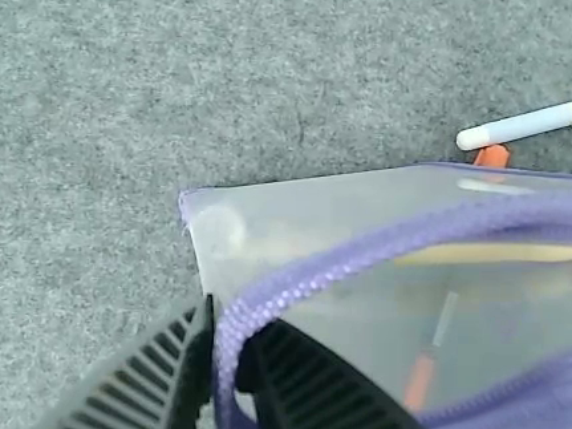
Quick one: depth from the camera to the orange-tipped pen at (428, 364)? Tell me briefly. About 28.5 cm.
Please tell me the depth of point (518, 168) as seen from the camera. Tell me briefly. Maybe 32.0 cm.
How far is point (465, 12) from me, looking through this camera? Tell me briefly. The depth is 33.4 cm.
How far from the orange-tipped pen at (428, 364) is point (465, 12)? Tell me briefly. About 19.0 cm apart.
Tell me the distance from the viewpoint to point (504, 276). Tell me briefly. The camera is 28.7 cm from point (504, 276).
